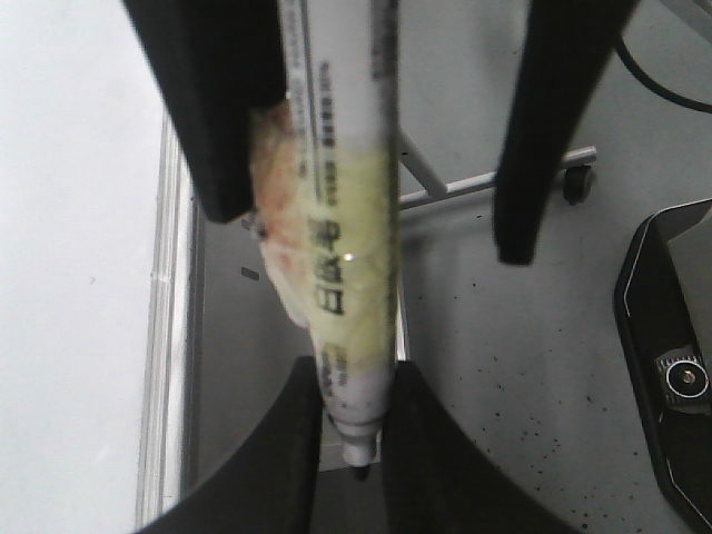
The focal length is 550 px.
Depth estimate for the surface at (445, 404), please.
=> 105.9 centimetres
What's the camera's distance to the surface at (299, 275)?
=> 10.0 centimetres
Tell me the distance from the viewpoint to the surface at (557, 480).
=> 94.9 centimetres
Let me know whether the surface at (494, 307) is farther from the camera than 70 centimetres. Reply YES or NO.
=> YES
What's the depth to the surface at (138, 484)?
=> 25.0 centimetres
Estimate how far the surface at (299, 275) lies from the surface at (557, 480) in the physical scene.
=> 100.3 centimetres
